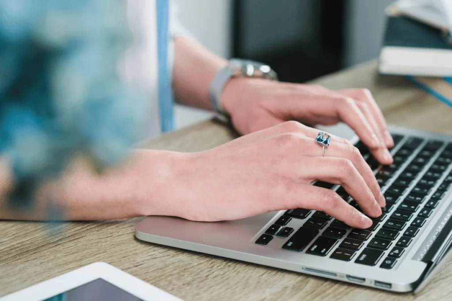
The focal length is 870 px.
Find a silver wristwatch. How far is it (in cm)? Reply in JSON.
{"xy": [235, 72], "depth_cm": 89.8}
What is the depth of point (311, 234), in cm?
62.4
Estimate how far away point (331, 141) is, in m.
0.664
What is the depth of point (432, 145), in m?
0.790
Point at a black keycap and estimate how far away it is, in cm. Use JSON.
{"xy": [300, 239], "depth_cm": 61.6}
